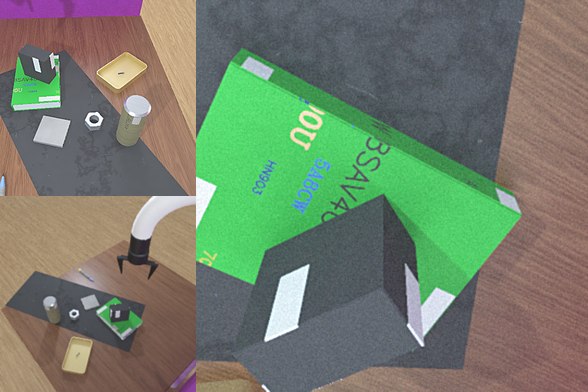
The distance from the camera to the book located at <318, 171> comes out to twenty-nine centimetres.
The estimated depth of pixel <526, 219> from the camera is thirty-four centimetres.
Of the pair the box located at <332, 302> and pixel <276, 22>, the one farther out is pixel <276, 22>.
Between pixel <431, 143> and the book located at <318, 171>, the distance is seven centimetres.
